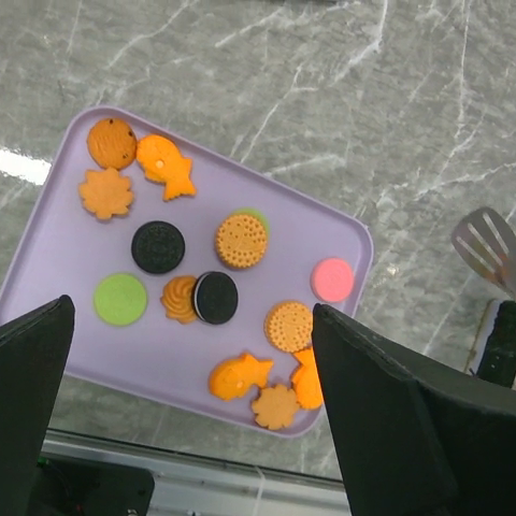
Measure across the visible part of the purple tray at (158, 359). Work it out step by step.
True size ≈ 22.3 cm
Edges: (141, 396), (237, 163)
Size in pixels = √((237 - 141)² + (396 - 163)²) = 252 px
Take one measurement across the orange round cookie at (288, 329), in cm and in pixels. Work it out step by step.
True size ≈ 4.7 cm
Edges: (288, 301), (288, 352)
Size in pixels = 352 - 301 = 51 px
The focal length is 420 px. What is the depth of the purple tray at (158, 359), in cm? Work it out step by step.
Distance = focal length × true size / size in pixels = 420 × 22.3 / 252 = 37.2 cm
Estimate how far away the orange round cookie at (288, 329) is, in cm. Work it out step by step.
Distance = focal length × true size / size in pixels = 420 × 4.7 / 51 = 38.7 cm
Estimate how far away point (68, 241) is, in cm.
34.9
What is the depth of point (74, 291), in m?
0.35
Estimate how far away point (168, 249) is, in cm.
35.9
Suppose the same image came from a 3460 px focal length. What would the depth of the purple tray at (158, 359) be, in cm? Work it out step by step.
Distance = focal length × true size / size in pixels = 3460 × 22.3 / 252 = 306.2 cm
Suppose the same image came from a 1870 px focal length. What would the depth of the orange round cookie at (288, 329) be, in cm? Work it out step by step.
Distance = focal length × true size / size in pixels = 1870 × 4.7 / 51 = 172.3 cm
